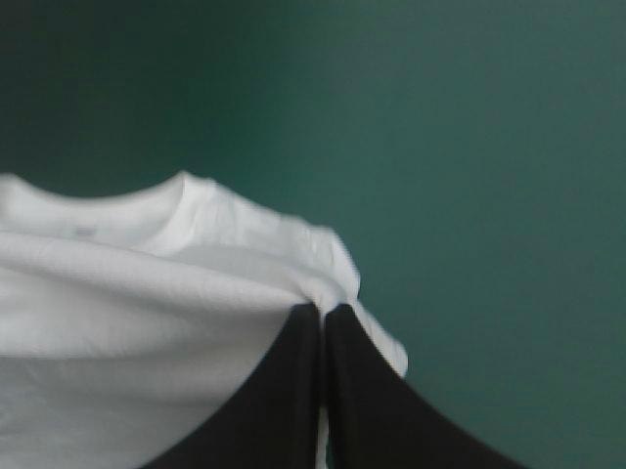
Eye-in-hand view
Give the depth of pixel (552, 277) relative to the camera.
14.7in.
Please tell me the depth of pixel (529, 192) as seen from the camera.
15.4in.
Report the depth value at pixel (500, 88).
16.3in.
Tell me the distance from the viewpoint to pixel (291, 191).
16.0in.
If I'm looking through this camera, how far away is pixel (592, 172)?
15.4in.
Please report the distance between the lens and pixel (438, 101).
16.4in.
